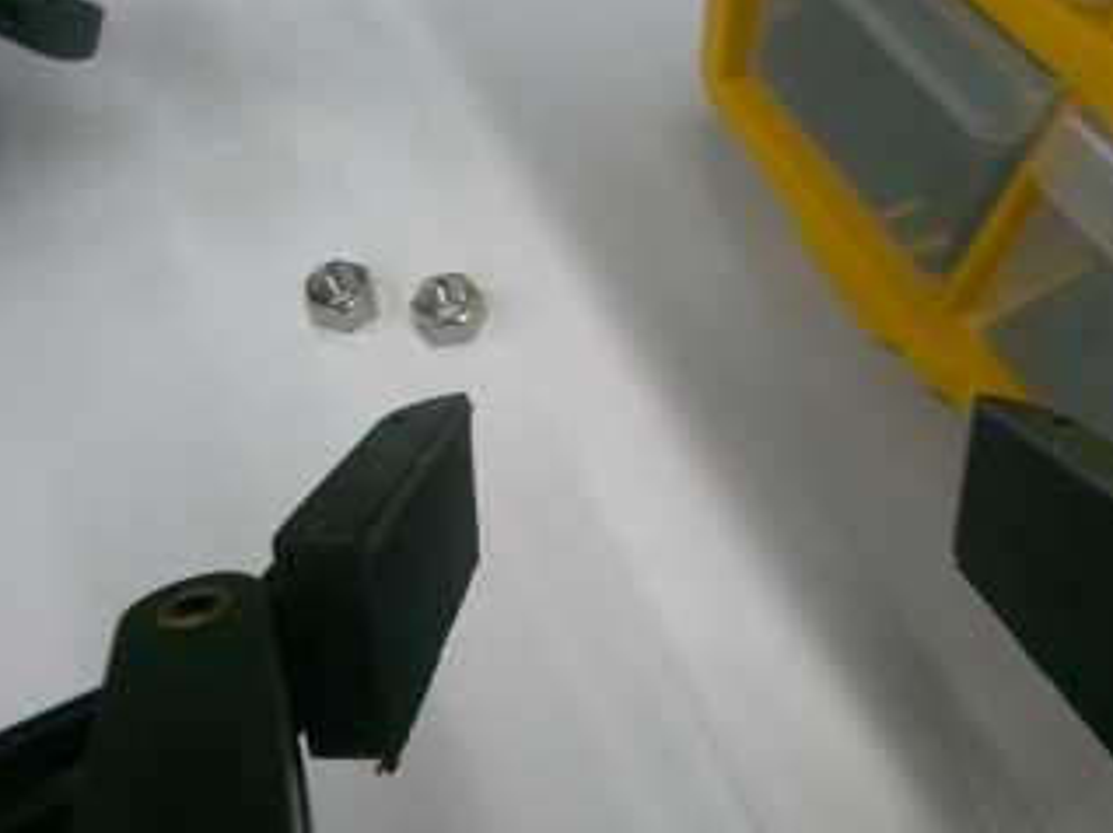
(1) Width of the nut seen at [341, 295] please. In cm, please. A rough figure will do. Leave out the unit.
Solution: 2
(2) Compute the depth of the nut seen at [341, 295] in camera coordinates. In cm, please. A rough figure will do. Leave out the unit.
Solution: 26
